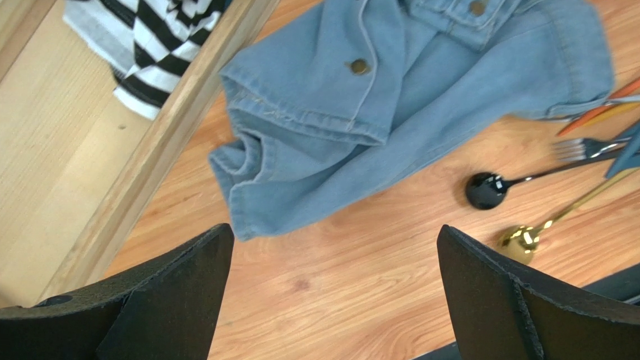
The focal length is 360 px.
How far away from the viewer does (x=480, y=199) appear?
35.6cm

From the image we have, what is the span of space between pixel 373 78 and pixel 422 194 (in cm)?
13.1

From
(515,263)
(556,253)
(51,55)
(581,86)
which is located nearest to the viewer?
(515,263)

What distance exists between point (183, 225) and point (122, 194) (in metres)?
0.071

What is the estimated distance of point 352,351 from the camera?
37.7 cm

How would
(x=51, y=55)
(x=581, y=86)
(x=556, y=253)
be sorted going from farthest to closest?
(x=51, y=55) → (x=556, y=253) → (x=581, y=86)

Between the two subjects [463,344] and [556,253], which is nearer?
[463,344]

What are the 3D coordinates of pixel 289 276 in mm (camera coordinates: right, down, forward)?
(-32, 103, 391)

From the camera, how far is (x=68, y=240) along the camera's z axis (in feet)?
1.352

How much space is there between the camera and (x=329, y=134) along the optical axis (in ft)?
1.224

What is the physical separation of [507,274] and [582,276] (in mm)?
363

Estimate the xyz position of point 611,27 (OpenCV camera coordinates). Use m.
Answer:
(0.319, -0.167, 0.383)

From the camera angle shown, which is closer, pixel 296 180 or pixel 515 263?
pixel 515 263

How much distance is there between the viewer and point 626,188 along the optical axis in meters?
0.366

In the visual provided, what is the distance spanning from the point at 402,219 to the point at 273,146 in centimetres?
15.8

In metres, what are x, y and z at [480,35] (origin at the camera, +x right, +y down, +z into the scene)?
(0.163, -0.147, 0.365)

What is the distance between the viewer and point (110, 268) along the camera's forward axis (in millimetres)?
410

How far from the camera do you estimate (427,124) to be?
35.2 centimetres

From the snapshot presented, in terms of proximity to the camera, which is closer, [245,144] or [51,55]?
[245,144]

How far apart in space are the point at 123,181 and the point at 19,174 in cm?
16.0

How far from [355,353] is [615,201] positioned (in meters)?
0.319

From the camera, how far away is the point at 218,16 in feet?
1.197

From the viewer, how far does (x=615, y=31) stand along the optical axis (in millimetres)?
382
